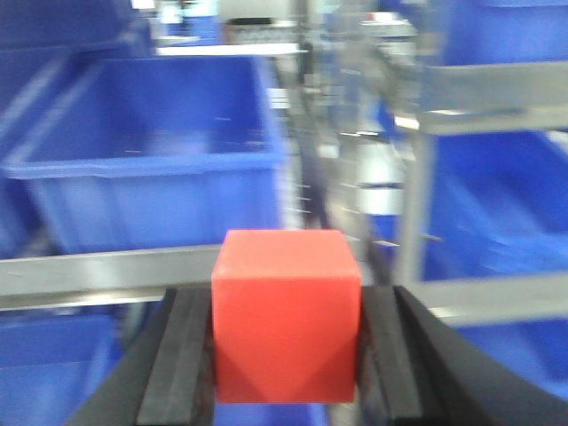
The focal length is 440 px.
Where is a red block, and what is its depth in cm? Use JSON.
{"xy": [287, 286], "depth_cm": 9.8}
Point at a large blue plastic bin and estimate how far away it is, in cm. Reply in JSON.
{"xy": [500, 217], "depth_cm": 98.7}
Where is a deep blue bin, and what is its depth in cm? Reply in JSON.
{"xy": [482, 31], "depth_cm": 65.3}
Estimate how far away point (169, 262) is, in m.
0.662
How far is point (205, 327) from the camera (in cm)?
9.6
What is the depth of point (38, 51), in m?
0.901
